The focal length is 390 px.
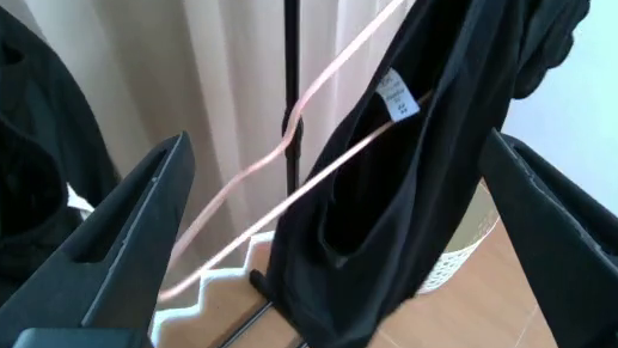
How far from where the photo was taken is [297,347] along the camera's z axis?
3.816 feet

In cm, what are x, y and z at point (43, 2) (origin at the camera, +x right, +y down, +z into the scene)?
(-34.8, -22.4, 49.7)

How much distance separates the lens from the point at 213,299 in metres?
1.26

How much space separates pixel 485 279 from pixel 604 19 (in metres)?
0.85

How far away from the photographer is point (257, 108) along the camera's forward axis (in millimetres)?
913

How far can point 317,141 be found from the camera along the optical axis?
1.13m

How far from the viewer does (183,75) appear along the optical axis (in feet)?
2.33

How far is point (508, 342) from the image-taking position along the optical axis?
1.19m

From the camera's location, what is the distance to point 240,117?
89.6cm

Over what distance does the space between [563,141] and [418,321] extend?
0.77 metres

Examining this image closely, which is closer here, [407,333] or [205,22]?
[205,22]

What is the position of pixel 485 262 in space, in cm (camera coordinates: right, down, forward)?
(61.9, 30.9, 136.4)

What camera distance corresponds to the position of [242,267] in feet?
4.34

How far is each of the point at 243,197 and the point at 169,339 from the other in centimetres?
48.6

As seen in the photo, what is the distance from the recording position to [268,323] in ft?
3.98

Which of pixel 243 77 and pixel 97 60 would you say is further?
pixel 243 77

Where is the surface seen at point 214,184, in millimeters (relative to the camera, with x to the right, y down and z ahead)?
(-238, 26, 980)

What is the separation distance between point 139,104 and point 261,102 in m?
0.29

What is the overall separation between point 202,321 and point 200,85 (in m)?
0.79

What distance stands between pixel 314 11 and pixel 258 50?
14.9 cm

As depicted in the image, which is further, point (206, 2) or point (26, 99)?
point (206, 2)

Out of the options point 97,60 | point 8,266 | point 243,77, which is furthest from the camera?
point 243,77

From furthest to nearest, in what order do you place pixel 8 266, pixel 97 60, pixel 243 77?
pixel 243 77
pixel 97 60
pixel 8 266
